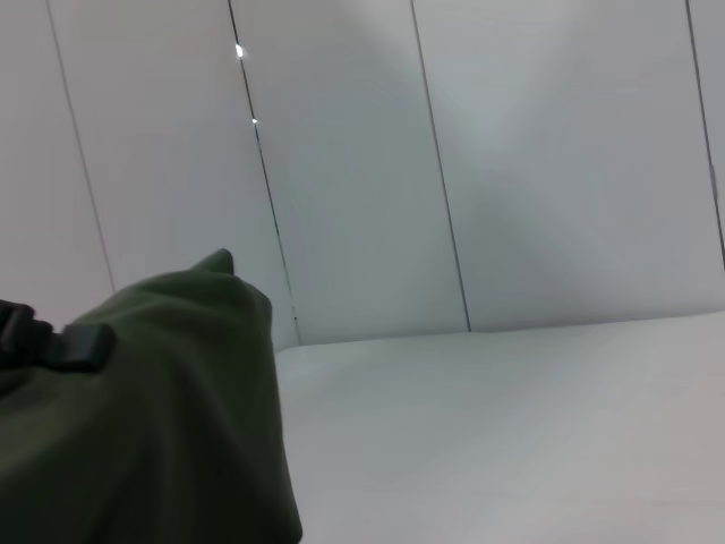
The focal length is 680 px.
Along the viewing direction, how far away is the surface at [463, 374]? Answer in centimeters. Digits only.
90.5
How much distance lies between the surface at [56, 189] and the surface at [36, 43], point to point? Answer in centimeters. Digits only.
21.2
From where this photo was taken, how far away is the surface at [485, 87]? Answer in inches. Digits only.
41.7
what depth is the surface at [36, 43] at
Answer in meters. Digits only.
0.999
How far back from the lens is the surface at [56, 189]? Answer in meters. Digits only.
1.002
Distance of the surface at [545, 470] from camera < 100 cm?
yep
